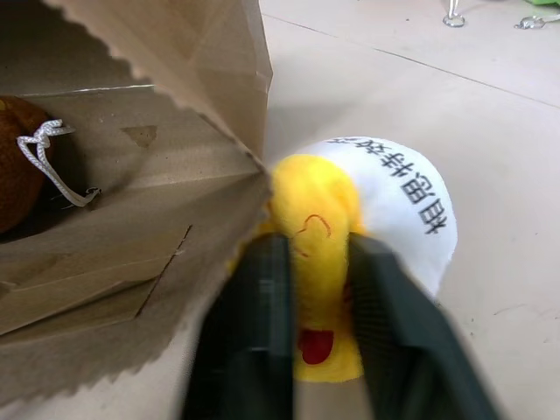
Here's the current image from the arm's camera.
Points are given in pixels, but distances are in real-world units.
1. Any idea how far point x=317, y=367 is from point x=130, y=132?
roughly 13.4 centimetres
2. closer to camera: point x=130, y=132 or point x=336, y=323?
point x=336, y=323
3. How far does point x=514, y=179 lie from the point of view of this shot?
roughly 16.1 centimetres
4. Estimate depth: point x=317, y=367.
roughly 9.3 centimetres
5. between point x=550, y=228 and point x=203, y=325 which is further from camera
point x=550, y=228
6. Let me know the depth of point x=308, y=31.
roughly 26.3 centimetres
